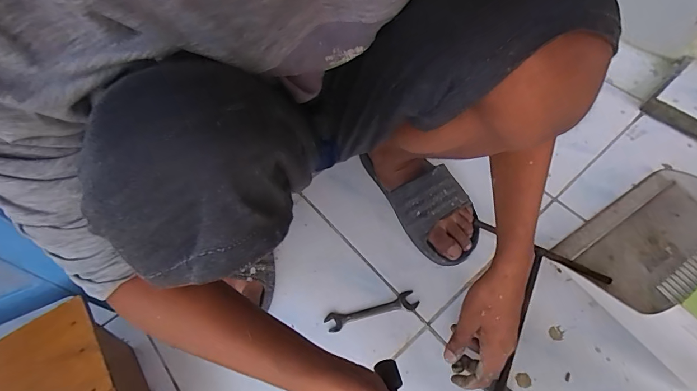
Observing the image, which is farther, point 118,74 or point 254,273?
point 254,273

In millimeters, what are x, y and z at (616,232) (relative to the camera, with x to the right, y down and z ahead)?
(402, 56, 581)

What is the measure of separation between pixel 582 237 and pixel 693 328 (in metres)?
0.171

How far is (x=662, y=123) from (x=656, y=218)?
0.204 metres

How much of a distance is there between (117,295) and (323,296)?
0.281 metres

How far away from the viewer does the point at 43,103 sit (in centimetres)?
22.0

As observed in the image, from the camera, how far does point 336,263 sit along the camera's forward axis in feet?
1.905

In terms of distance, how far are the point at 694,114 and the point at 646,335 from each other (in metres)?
0.429

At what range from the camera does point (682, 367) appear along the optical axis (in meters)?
0.447

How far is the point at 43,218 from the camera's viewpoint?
28.5 centimetres

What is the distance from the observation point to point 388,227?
616mm

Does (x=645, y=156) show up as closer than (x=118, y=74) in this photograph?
No

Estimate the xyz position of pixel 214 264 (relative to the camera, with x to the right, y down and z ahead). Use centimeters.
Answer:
(-6.7, 3.4, 19.1)

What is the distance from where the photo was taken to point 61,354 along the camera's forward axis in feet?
1.315

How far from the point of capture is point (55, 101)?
0.222 metres

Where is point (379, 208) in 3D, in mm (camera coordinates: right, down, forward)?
(51, 22, 636)

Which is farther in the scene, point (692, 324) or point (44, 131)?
point (692, 324)

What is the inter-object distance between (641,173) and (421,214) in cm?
39.1

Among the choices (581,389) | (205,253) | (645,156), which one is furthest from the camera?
(645,156)

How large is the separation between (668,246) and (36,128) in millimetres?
741

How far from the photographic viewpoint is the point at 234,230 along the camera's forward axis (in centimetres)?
19.0

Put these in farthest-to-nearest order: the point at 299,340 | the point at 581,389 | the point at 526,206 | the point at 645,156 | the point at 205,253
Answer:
the point at 645,156, the point at 581,389, the point at 526,206, the point at 299,340, the point at 205,253

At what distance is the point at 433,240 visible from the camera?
56.3cm
